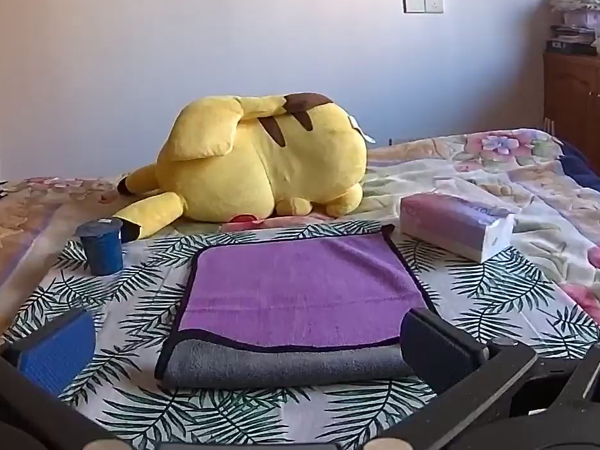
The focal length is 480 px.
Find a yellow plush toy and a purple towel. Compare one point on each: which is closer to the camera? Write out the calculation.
Yellow plush toy: at (233, 156), depth ≈ 81.1 cm
Purple towel: at (304, 311), depth ≈ 51.2 cm
Compare the depths: 51.2 < 81.1
Closer: purple towel
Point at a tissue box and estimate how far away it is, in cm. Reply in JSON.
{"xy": [475, 231], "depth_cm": 57.2}
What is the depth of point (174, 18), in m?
1.706
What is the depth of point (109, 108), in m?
1.823
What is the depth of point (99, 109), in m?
1.823
